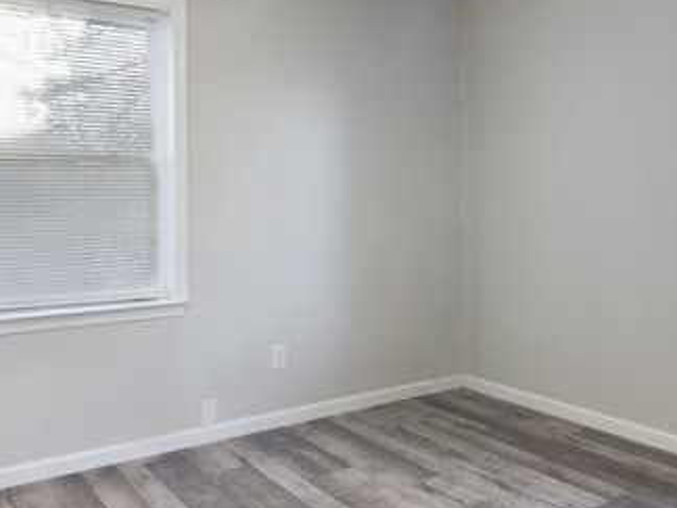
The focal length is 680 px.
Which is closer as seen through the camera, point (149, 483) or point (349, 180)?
point (149, 483)

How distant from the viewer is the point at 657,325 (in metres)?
3.33

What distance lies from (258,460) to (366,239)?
144 centimetres

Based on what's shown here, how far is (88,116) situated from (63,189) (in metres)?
0.36

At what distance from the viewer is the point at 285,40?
3741mm

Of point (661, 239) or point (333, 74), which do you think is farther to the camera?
point (333, 74)

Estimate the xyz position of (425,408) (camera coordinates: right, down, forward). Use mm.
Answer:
(530, 923, 4108)

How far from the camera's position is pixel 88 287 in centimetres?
334

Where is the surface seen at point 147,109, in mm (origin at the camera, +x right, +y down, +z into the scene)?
(-945, -724, 3424)

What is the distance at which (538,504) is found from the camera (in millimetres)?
2797

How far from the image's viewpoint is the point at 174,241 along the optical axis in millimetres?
3477

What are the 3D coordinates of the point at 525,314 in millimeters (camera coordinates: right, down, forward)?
(1141, 364, 4074)

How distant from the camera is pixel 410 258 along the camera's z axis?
431cm

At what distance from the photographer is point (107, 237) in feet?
11.0

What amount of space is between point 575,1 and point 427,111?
3.68 ft

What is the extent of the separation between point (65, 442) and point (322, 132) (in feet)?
6.72

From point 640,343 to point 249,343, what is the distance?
2.05 meters

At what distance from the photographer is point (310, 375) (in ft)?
13.0

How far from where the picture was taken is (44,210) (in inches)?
126

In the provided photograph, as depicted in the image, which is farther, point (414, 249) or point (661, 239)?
point (414, 249)

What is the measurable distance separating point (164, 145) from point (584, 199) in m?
2.26
